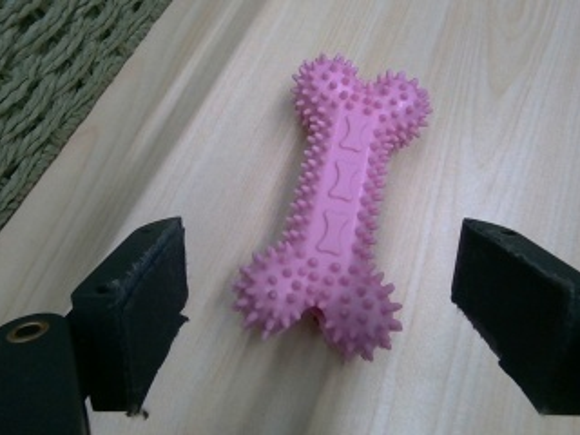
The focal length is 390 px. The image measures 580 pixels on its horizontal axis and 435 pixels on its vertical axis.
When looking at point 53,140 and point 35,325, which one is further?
point 53,140

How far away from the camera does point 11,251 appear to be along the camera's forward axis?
0.153 meters

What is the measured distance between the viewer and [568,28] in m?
0.215

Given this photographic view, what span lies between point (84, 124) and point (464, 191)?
17.3 cm

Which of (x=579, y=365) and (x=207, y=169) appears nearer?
(x=579, y=365)

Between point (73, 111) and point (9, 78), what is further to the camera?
point (73, 111)

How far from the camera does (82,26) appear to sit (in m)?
0.151

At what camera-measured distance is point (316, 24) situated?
7.96 inches

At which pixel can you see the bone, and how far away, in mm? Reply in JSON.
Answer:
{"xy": [338, 209], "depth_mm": 139}

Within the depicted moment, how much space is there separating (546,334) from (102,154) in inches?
6.62

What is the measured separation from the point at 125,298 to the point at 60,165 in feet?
0.409

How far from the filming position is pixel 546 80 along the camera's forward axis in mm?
201

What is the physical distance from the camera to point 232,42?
19.5cm

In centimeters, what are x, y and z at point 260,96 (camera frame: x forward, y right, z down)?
(18.5, -1.4, -5.7)

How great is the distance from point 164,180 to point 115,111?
4.2cm

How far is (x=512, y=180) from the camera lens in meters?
0.181

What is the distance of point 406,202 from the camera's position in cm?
17.3

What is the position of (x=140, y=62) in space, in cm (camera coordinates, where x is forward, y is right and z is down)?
(18.6, -7.1, -7.4)
